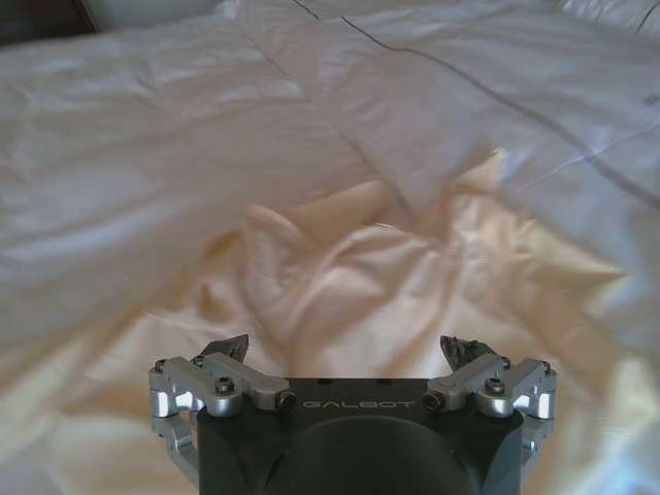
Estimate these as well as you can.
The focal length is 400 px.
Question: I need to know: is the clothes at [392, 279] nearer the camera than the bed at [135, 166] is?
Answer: Yep.

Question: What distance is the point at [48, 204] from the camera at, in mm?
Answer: 591 mm.

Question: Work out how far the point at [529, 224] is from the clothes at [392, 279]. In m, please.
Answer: 0.159 m.

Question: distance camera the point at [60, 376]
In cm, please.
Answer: 38.6 cm.

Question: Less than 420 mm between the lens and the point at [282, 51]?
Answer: Nope.

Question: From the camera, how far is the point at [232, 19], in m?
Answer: 1.367 m.

